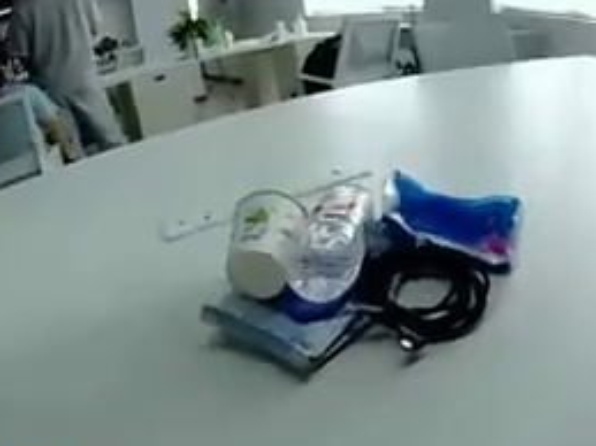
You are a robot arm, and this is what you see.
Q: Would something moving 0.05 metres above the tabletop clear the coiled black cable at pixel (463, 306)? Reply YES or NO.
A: YES.
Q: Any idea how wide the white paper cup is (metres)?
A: Approx. 0.057 metres.
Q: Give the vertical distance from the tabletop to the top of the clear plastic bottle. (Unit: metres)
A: Approx. 0.064 metres.
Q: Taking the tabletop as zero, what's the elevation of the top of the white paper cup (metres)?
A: Approx. 0.074 metres.
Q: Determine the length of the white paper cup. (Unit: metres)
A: Approx. 0.099 metres.
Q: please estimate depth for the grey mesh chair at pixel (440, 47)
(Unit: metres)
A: Approx. 1.544 metres.
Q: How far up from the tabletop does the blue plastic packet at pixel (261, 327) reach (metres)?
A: Approx. 0.030 metres.
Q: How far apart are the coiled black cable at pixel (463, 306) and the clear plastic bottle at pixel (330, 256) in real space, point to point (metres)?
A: Approx. 0.117 metres.
